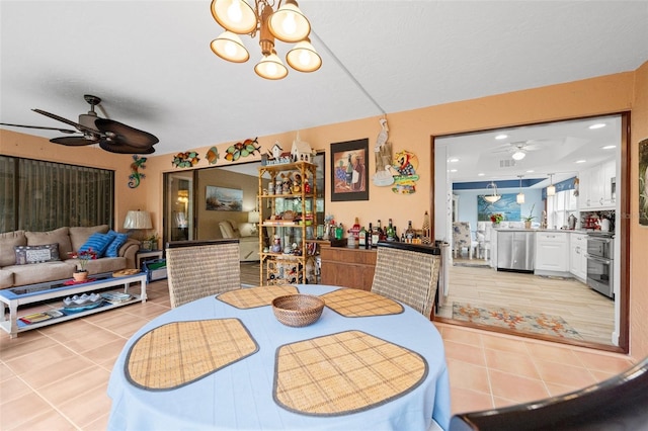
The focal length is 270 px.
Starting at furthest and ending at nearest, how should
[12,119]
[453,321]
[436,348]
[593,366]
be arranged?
[12,119] > [453,321] > [593,366] > [436,348]

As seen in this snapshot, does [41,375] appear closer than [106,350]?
Yes

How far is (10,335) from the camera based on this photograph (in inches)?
98.9

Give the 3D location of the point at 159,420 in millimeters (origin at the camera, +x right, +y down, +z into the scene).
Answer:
(-363, 453, 586)

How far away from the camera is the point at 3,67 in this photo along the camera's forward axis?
7.11 ft

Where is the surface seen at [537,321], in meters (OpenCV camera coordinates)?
(2.37, 1.17, 2.95)

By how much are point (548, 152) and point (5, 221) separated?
874 centimetres

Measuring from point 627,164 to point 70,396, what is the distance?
180 inches

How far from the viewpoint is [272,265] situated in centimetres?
390

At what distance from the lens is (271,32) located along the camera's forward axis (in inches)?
43.1

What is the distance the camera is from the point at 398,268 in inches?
64.1

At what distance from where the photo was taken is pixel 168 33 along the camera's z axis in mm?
1779

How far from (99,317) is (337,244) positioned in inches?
112

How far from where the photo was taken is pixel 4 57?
203cm

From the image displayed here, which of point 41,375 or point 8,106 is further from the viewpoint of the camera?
point 8,106

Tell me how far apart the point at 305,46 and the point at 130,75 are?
6.38 ft

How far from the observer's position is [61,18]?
1650 mm

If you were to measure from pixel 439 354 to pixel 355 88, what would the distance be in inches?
93.9

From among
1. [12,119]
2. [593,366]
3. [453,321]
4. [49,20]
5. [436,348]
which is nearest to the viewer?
[436,348]

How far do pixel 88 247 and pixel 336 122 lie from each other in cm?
414

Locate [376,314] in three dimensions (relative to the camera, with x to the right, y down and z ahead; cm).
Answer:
(23, 44, 119)

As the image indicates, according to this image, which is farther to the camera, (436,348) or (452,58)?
(452,58)

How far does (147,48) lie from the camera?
75.8 inches
